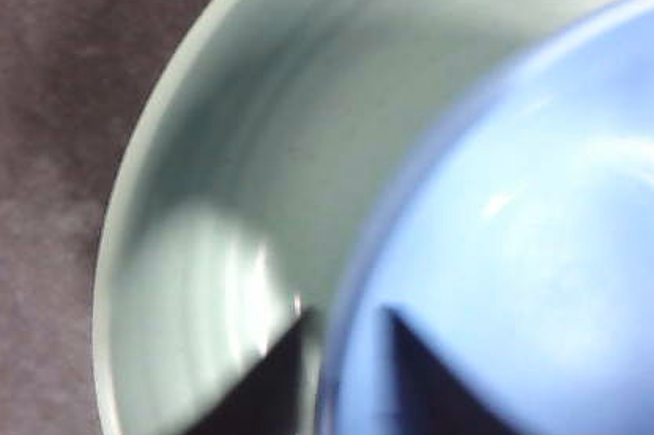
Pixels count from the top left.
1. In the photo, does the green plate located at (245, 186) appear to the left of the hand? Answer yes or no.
yes
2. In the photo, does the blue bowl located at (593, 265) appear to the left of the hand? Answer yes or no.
no
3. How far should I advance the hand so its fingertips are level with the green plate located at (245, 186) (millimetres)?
45
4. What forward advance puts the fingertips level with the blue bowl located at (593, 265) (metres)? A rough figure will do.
0.05
